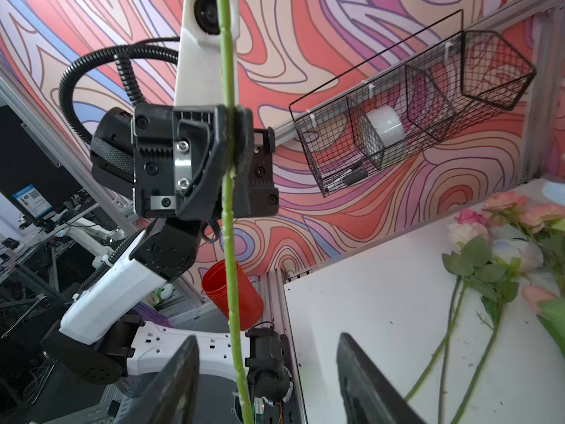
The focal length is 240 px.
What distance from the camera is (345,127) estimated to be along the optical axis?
0.552 m

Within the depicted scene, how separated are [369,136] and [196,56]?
39.0 cm

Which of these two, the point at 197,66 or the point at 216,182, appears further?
the point at 197,66

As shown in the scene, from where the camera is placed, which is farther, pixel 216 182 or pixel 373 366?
pixel 216 182

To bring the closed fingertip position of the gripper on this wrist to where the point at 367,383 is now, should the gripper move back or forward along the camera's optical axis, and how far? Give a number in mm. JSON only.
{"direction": "back", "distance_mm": 25}

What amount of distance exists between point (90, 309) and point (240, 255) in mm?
462

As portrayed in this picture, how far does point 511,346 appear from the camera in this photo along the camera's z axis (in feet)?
1.390

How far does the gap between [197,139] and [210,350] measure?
389 mm

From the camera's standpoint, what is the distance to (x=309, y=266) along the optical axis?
78.0 cm

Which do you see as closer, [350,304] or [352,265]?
[350,304]

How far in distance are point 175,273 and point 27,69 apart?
1.754ft

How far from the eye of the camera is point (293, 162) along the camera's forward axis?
60.3cm

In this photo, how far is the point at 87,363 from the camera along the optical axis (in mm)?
298

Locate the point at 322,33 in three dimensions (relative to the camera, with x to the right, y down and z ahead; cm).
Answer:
(7.8, -33.1, 47.6)

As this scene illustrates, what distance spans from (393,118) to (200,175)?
0.417 metres

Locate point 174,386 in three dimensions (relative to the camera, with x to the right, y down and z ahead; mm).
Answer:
(-32, 48, 68)

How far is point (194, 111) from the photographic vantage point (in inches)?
5.12

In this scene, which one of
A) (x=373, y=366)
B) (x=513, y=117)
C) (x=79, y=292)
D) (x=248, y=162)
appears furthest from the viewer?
(x=513, y=117)

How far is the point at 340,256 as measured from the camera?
2.503 ft

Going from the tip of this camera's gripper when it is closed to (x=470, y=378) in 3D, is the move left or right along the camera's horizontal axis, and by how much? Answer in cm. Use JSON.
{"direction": "right", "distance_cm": 31.1}

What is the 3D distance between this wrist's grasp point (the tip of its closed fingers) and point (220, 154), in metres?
0.074

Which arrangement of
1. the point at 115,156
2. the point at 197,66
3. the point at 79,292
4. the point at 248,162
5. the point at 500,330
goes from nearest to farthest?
the point at 248,162 < the point at 197,66 < the point at 115,156 < the point at 79,292 < the point at 500,330

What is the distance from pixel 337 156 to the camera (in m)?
0.592

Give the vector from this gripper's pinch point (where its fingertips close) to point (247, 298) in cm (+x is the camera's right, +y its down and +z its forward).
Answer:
(-8.4, 15.8, 51.3)

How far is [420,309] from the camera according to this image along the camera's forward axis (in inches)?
20.34

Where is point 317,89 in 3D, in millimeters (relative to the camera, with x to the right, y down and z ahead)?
(72, -247, 516)

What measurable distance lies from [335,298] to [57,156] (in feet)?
2.334
